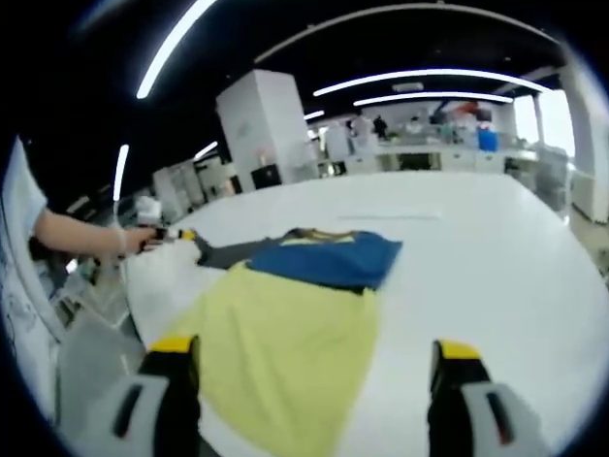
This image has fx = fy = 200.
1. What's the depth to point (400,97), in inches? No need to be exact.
190 inches
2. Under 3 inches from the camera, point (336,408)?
Nope
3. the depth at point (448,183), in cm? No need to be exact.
64 centimetres
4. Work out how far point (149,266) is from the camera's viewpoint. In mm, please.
686 millimetres
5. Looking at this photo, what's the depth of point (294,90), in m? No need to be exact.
2.96 metres
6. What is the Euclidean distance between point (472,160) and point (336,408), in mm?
2466 millimetres
